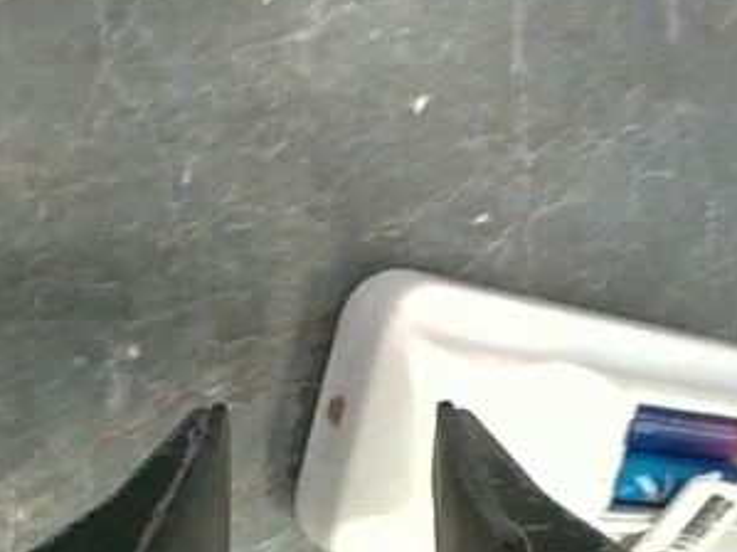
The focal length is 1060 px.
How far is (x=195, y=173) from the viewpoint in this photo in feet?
0.52

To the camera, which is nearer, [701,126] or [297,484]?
[297,484]

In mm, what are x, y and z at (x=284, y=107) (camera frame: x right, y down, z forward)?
(-13, -26, 165)

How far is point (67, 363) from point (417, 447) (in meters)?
0.06

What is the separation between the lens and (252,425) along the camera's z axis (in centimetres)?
17.3

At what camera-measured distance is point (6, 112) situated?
0.14m

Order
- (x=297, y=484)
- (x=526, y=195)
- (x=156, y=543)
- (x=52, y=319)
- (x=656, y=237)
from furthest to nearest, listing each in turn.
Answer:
(x=656, y=237) → (x=526, y=195) → (x=297, y=484) → (x=52, y=319) → (x=156, y=543)

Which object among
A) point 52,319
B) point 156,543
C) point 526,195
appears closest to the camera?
point 156,543

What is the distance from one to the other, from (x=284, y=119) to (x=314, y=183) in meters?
0.01

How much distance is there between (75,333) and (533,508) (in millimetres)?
76

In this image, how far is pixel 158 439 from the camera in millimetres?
163

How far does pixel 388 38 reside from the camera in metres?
0.17

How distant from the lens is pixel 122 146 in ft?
0.49

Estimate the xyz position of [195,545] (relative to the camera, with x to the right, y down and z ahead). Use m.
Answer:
(-0.018, 0.029, 0.112)

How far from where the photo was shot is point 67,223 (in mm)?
148

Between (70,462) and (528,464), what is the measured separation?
78 mm

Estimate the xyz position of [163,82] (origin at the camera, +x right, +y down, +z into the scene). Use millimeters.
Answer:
(-29, -28, 152)

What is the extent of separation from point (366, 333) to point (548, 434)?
0.128ft

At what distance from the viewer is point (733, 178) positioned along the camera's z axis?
0.24 m

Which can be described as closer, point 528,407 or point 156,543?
point 156,543

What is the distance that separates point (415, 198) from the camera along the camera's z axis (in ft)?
0.60

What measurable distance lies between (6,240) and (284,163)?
0.04 metres
